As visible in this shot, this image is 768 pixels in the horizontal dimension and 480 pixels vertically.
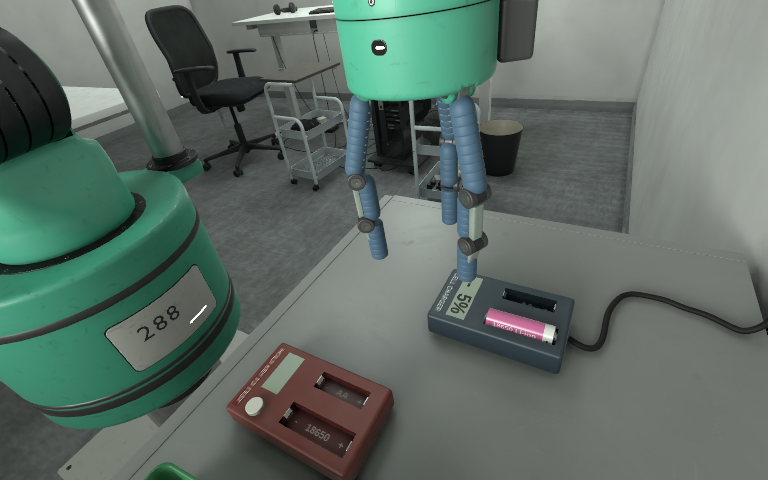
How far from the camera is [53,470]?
1.179 meters

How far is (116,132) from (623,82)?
4751 mm

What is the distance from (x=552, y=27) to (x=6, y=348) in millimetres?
3402

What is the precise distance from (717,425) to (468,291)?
0.755 ft

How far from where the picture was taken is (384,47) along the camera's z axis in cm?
20.3

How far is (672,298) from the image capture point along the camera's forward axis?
0.412 meters

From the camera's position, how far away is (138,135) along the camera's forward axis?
3.962 metres

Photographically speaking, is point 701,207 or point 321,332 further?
point 701,207

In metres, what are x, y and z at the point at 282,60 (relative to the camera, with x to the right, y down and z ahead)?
(-0.818, -1.447, 3.011)

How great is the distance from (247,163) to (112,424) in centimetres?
268.2

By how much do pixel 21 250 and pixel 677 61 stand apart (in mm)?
1910

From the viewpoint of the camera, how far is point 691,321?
0.386 meters

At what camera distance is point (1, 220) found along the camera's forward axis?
1.376 feet

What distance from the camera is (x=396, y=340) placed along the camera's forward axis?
0.412 metres

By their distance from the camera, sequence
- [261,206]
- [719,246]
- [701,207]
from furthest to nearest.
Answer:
[261,206] > [701,207] > [719,246]

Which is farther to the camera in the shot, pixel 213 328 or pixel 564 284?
pixel 213 328

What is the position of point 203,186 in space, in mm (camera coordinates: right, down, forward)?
(-1325, -393, 2742)

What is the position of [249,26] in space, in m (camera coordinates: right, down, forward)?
(-1.041, -1.652, 2.890)

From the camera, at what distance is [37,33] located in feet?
10.689

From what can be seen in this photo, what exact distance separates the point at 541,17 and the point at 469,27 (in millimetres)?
3249

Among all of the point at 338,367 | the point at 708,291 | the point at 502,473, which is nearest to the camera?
the point at 502,473

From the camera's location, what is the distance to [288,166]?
2.493m

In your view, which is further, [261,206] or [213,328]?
[261,206]
